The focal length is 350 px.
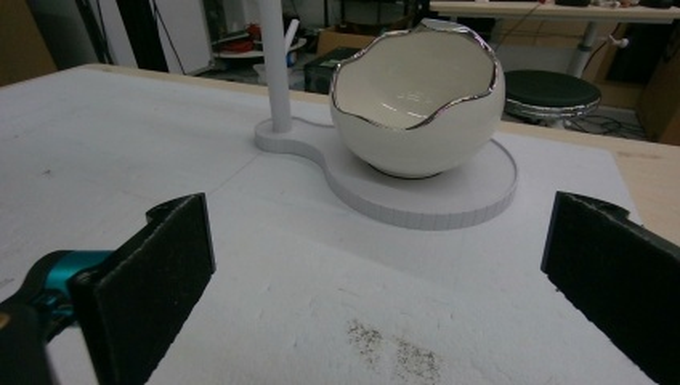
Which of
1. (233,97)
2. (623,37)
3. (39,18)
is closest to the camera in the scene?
(233,97)

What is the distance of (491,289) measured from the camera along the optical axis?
0.685 ft

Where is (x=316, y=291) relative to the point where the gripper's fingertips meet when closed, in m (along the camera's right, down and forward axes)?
(-0.023, 0.053, 0.097)

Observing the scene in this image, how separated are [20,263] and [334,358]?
0.717 ft

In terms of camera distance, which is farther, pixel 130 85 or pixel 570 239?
pixel 130 85

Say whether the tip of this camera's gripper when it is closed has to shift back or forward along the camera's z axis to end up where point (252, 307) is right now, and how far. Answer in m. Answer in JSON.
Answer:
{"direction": "forward", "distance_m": 0.089}

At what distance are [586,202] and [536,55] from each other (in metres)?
1.913

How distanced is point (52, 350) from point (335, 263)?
159mm

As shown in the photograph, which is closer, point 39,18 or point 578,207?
point 578,207

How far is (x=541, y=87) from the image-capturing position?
1.075 metres

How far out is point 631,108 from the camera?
7.019 feet

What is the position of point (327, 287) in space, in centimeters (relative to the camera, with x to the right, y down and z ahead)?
(-0.7, 5.8, 21.2)

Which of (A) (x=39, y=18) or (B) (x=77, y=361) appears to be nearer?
(B) (x=77, y=361)

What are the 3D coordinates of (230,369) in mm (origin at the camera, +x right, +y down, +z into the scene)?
(-54, 88, 171)

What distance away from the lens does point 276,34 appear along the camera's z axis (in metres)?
0.307

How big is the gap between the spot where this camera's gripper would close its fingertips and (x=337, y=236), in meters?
0.139

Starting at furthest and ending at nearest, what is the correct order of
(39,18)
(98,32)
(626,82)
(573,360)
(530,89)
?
(626,82)
(39,18)
(98,32)
(530,89)
(573,360)

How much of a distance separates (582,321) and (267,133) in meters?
0.294

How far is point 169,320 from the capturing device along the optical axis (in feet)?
0.230

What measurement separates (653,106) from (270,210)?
236.9 cm

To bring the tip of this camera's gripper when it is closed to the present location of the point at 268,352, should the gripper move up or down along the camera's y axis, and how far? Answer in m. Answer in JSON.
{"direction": "down", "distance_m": 0.076}

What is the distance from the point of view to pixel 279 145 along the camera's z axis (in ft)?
1.131

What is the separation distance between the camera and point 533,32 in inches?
70.41

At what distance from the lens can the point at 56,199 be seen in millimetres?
287

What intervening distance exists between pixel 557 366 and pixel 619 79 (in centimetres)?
262.4

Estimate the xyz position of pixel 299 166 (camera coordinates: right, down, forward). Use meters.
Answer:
(-0.038, -0.024, 0.328)

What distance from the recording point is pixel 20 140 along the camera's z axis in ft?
1.239
